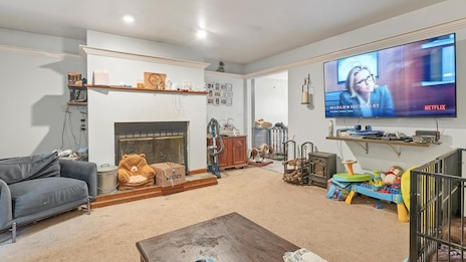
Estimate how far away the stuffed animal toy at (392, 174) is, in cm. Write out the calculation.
Opposite edges: (397, 165), (388, 185)
Actual span ≈ 29.9 cm
Span in the image = √((397 - 388)² + (185 - 165)²) = 22 px
Focal length ≈ 240 px
Distance = focal length × actual span / span in the image = 240 × 29.9 / 22 = 326.2 cm
